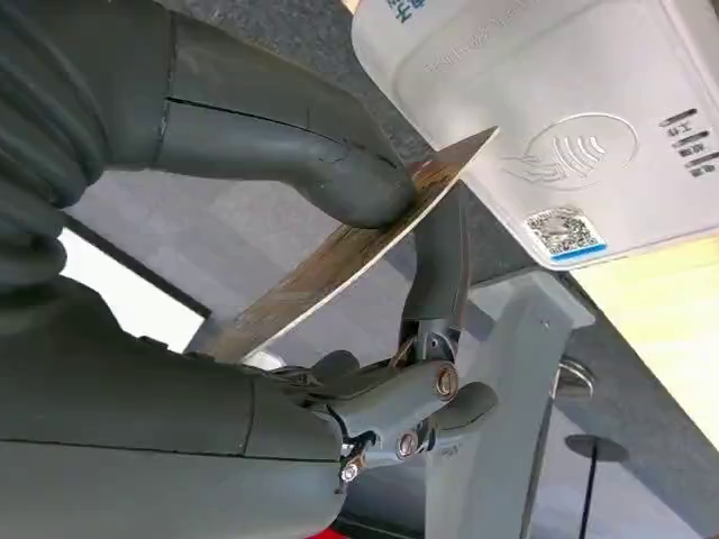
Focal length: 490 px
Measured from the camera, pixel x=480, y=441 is 44.7 inches away.
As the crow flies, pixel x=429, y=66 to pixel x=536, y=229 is 3.1 inches.
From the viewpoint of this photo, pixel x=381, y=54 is 6.7 inches away.
